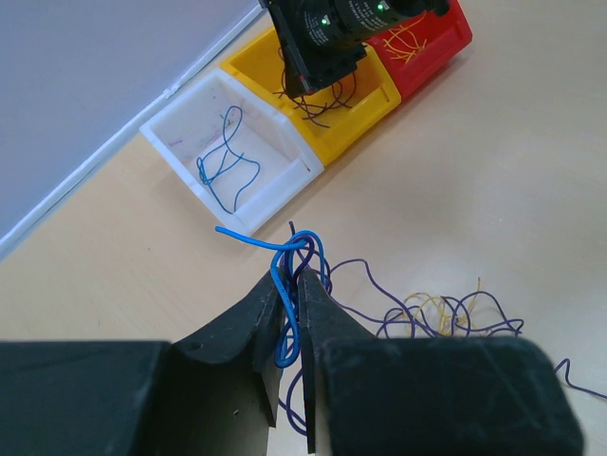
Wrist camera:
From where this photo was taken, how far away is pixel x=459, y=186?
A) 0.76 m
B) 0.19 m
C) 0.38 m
C) 0.38 m
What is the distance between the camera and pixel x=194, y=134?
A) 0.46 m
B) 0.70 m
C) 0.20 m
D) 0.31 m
A) 0.46 m
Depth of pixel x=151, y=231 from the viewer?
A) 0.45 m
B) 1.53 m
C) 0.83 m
A) 0.45 m
